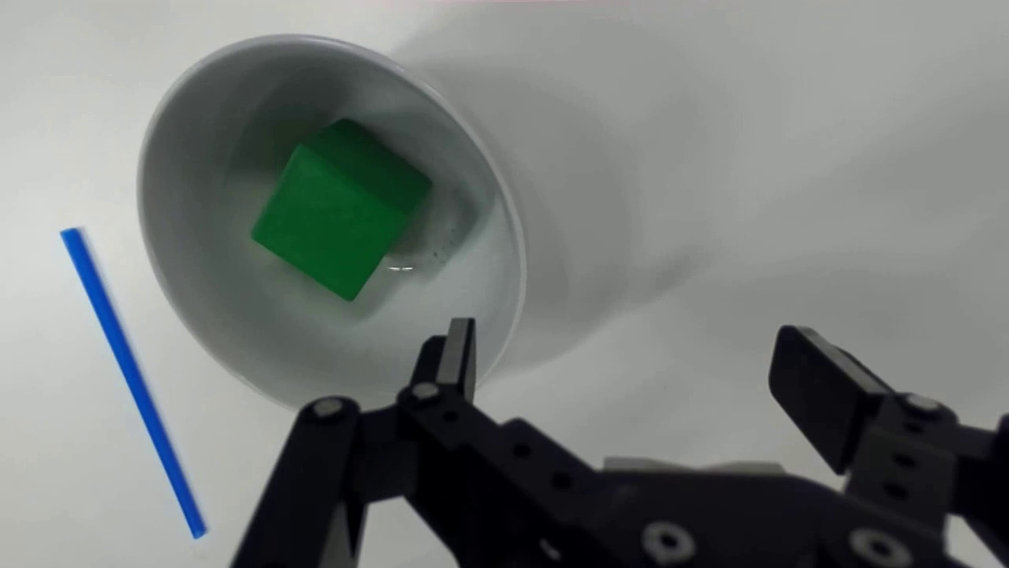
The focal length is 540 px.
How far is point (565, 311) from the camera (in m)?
0.289
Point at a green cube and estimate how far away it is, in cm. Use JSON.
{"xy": [339, 208], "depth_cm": 22.4}
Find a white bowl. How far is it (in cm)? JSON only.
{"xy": [198, 198], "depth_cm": 22.9}
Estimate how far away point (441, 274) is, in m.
0.282
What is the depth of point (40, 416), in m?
0.396
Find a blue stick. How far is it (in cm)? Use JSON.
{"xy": [132, 379], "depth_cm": 35.9}
